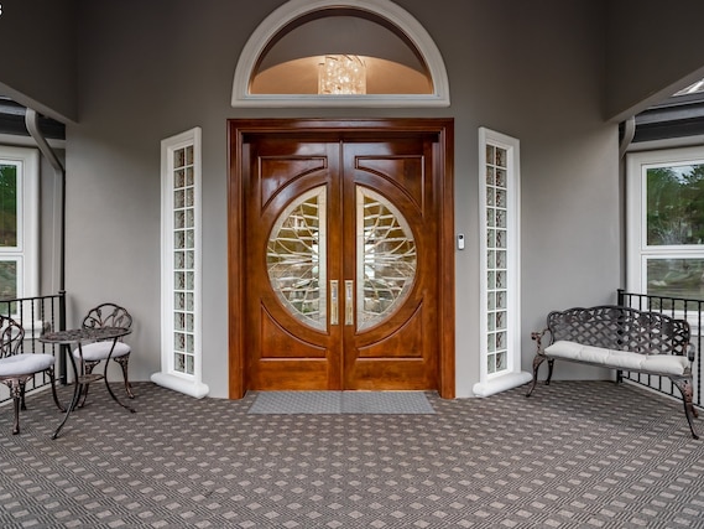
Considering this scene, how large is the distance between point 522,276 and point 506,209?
66 cm

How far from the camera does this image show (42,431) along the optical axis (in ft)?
10.5

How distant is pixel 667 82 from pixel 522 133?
113 cm

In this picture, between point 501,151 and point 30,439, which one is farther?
point 501,151

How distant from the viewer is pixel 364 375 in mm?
4180

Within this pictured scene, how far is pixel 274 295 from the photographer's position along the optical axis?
4.19m

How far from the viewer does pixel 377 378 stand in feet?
13.7

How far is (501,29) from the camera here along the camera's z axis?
13.5 feet

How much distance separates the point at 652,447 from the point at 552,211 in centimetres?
221

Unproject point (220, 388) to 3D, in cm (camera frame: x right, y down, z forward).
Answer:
(-116, 109, 393)

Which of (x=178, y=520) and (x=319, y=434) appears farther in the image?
(x=319, y=434)

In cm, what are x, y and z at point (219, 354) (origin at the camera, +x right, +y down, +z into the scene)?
(-118, 80, 394)

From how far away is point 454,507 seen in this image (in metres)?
2.27

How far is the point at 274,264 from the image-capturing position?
4206 mm

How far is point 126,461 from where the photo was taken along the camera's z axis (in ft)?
8.96

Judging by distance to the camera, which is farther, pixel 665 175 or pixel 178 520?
pixel 665 175

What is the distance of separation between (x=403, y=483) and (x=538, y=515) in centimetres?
69

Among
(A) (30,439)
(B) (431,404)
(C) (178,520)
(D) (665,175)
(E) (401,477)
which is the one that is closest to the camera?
(C) (178,520)

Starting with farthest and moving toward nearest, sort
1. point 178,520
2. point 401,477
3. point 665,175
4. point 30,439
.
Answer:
point 665,175 → point 30,439 → point 401,477 → point 178,520

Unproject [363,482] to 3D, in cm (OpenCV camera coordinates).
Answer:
(6, 122, 250)

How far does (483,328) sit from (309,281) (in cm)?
163

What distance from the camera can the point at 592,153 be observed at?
4.39 metres

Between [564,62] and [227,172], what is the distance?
3.34 meters
